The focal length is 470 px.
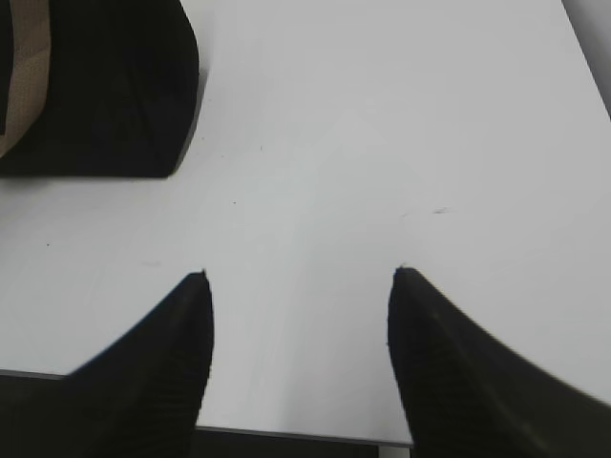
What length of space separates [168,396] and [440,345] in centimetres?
5.0

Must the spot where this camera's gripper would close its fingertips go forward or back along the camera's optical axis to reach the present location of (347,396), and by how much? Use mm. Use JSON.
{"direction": "forward", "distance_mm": 200}

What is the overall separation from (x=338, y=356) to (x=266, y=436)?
0.071 m

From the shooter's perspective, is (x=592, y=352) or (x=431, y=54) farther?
(x=431, y=54)

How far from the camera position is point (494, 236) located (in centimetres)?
38.2

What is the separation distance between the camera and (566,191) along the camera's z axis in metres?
0.402

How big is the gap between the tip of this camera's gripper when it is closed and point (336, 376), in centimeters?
22.7

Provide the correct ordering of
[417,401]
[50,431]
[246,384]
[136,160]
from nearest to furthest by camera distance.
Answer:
1. [50,431]
2. [417,401]
3. [246,384]
4. [136,160]

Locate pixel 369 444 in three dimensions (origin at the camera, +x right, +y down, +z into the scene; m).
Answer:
(0.041, 0.152, 0.309)

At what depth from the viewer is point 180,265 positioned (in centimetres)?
37.8

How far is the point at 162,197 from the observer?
1.361ft

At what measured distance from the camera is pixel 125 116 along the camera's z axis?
37.1cm

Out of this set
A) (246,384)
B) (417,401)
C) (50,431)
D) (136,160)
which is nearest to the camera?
(50,431)

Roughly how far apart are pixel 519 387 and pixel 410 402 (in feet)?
0.130

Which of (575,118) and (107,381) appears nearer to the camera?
(107,381)

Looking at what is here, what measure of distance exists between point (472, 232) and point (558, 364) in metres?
0.113

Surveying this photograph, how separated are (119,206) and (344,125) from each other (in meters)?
0.218

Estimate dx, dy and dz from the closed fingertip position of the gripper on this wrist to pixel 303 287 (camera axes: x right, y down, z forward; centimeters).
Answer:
(-0.2, 3.4, 24.3)

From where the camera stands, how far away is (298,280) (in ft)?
1.207

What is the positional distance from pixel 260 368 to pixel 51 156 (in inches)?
10.00

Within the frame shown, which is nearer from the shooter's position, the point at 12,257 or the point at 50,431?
the point at 50,431

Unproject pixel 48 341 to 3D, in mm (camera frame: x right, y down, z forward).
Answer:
(-190, 95, 347)

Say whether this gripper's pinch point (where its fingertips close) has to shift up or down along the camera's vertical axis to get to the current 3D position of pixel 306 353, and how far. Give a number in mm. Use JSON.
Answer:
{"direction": "down", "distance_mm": 77}

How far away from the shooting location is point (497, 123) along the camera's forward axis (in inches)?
17.55

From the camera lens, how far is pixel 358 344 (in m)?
0.340

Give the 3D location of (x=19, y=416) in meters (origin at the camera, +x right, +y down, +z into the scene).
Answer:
(-0.039, 0.028, 0.063)

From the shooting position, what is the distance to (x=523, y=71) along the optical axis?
483 millimetres
